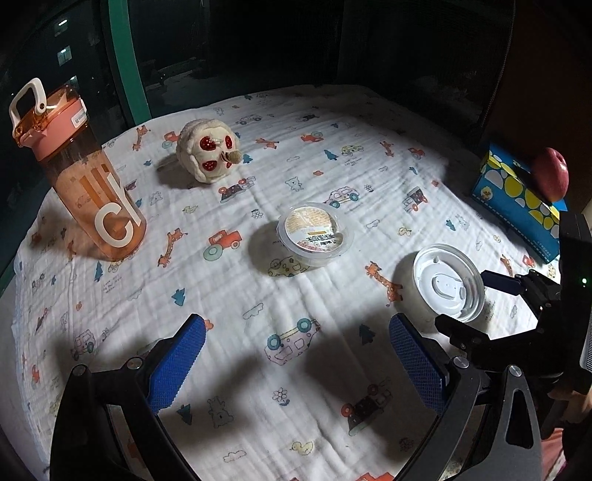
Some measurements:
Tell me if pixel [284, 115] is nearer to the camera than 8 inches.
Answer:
no
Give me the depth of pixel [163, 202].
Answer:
10.7 inches
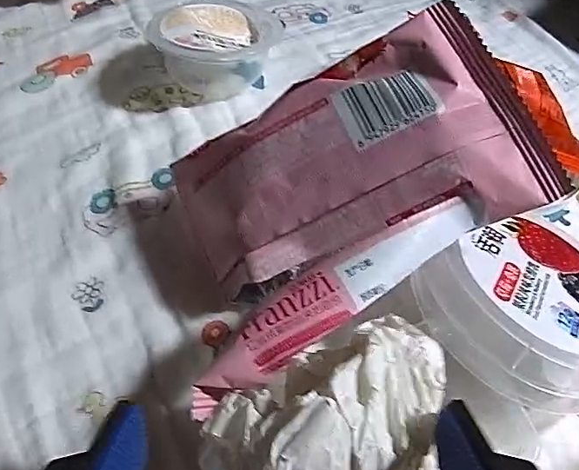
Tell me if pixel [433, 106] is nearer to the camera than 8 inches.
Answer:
yes
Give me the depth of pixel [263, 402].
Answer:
4.7 inches
